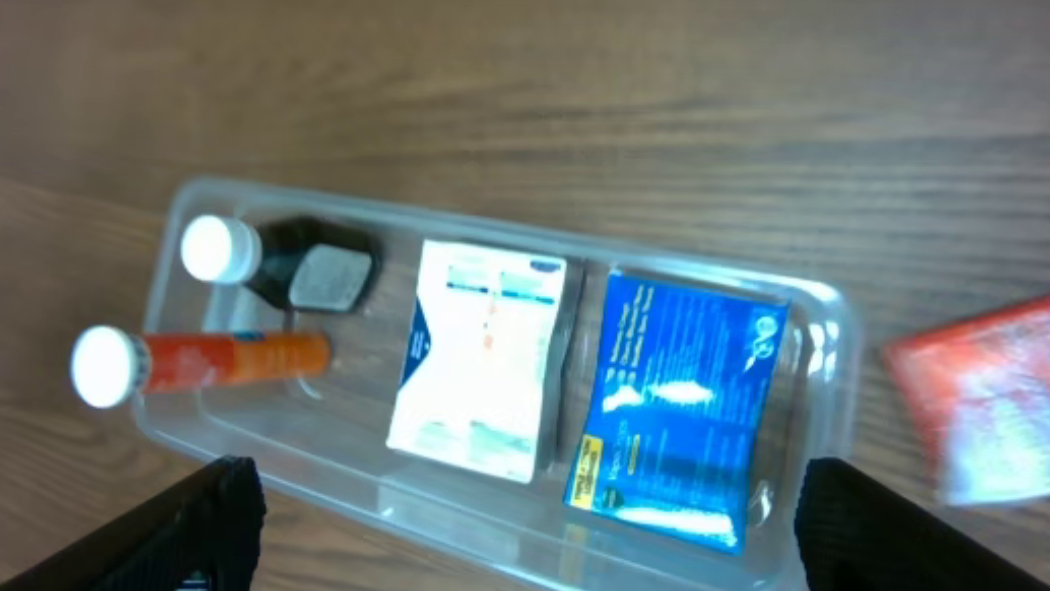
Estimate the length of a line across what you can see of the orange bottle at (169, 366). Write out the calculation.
Real size ≈ 13.4 cm
Opposite edges: (72, 366), (325, 366)
Size in the image = 325 - 72 = 253 px
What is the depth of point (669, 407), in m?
0.294
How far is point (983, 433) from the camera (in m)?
0.284
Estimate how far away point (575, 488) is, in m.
0.303
